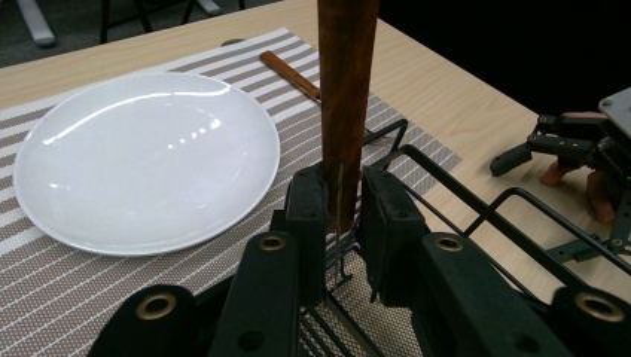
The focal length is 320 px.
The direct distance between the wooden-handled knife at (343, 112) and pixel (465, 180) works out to 11.3 inches.
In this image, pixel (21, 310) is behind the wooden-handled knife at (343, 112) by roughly 4.7 inches.
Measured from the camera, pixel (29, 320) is 7.7 inches away.
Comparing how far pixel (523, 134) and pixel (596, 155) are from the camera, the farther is pixel (523, 134).
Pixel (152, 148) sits 11.2 inches from the camera.
